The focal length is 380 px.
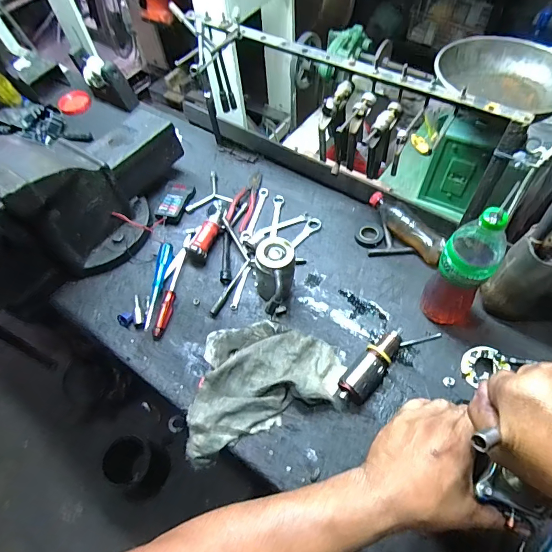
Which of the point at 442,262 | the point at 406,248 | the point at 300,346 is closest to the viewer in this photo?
the point at 442,262

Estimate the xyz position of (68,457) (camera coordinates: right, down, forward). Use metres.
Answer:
(-0.787, 0.688, 1.431)

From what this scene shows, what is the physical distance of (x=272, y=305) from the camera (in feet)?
2.176

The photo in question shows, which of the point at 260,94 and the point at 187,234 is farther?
the point at 260,94

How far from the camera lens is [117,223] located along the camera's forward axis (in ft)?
2.613

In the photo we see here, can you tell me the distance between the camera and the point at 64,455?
1.435m

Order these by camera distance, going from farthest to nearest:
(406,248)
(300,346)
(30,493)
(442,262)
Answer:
(30,493) > (406,248) > (300,346) > (442,262)

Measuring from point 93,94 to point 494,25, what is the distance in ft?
6.921

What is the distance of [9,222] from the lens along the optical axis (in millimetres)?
625

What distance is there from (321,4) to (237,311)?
2197mm

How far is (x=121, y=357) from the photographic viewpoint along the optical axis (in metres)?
0.731

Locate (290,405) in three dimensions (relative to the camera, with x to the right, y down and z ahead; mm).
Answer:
(26, 223, 653)

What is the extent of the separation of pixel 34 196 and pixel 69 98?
65.5 cm

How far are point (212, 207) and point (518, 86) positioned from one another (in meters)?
0.671

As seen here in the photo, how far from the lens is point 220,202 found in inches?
34.72

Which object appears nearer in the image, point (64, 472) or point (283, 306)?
point (283, 306)

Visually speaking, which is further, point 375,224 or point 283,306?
point 375,224

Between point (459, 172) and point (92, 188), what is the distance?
0.749m

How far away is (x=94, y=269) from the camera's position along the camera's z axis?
2.639 feet

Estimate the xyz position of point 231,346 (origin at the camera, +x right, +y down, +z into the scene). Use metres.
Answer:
(-0.081, 0.129, 0.691)

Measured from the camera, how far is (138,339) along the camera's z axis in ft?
2.441

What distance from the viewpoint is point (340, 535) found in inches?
13.68

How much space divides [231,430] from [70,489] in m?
1.095
